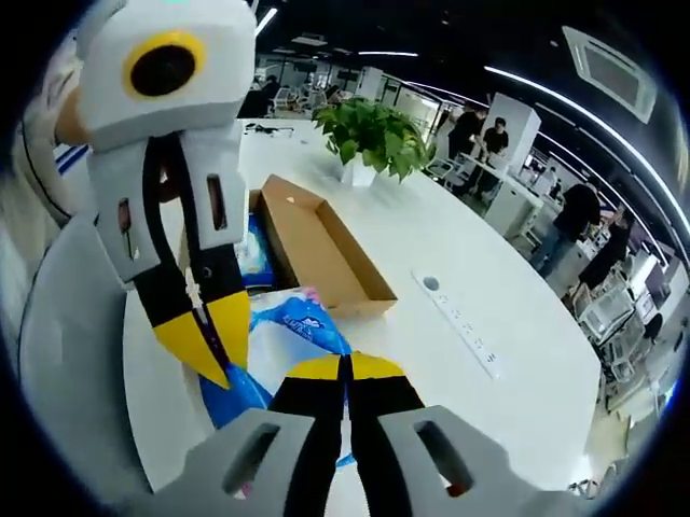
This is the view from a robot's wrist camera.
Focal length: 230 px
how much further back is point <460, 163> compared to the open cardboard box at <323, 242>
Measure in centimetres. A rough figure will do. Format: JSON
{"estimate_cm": 253}
